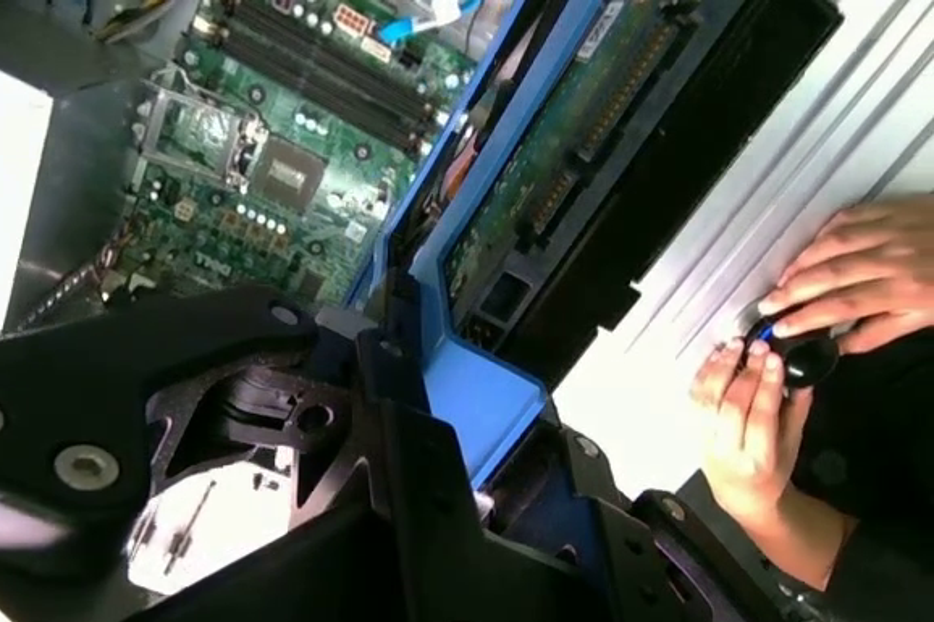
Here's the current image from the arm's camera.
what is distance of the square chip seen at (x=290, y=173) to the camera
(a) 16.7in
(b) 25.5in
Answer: a
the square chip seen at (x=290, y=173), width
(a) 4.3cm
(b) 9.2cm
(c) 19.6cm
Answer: a
